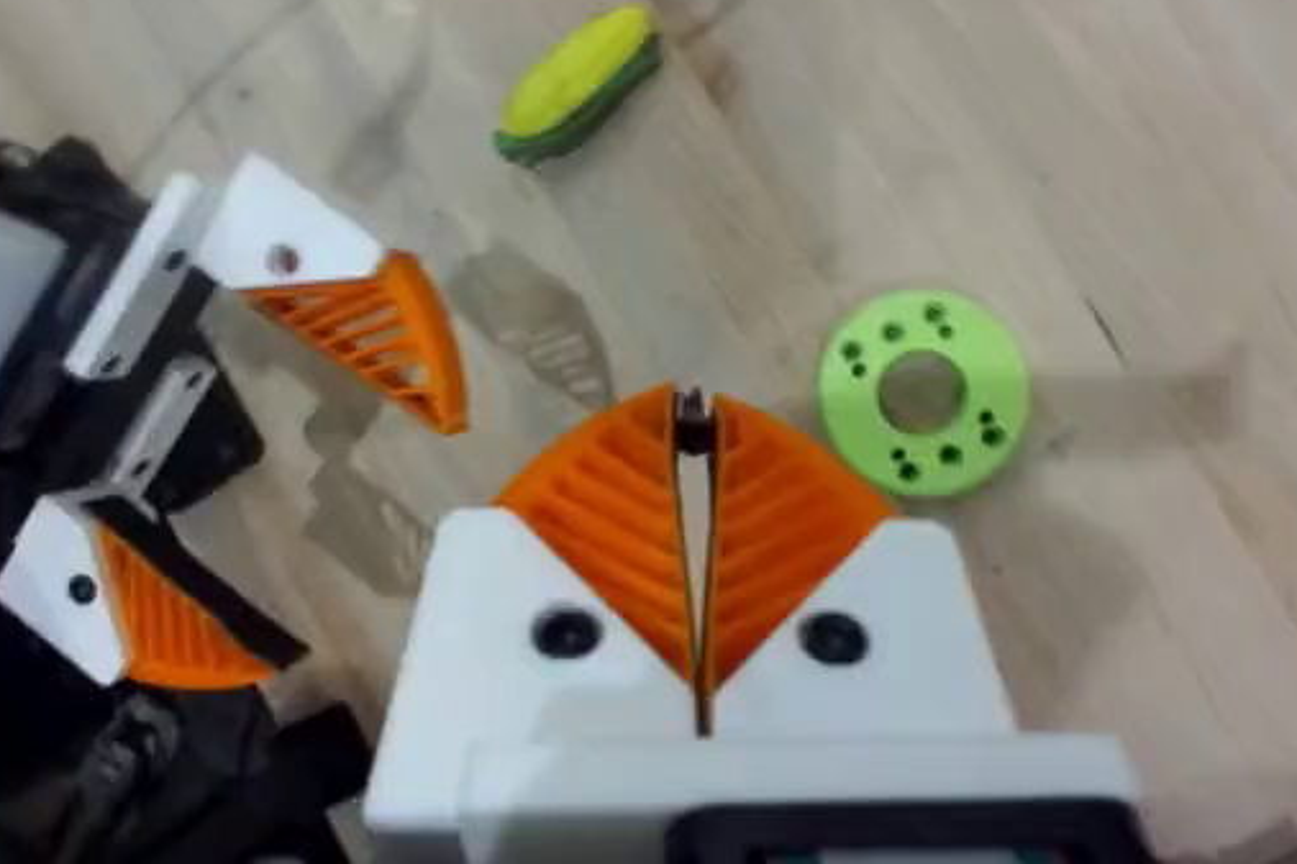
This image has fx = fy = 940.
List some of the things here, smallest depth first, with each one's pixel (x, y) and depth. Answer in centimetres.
1. green plastic ring: [990, 424]; 39.9 cm
2. yellow green toy corn: [583, 80]; 42.3 cm

